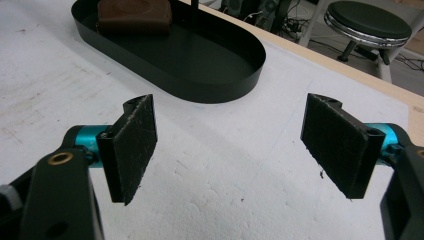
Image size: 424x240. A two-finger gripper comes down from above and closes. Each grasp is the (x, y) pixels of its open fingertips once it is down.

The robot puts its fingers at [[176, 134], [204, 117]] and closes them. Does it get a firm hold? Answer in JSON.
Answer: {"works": false, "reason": "misses"}

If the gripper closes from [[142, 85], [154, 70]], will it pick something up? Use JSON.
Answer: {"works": true}

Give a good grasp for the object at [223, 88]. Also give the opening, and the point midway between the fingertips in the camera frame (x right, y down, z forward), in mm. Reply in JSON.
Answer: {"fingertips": [[123, 82], [151, 61]], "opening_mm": 52, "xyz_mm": [-88, -58, 262]}

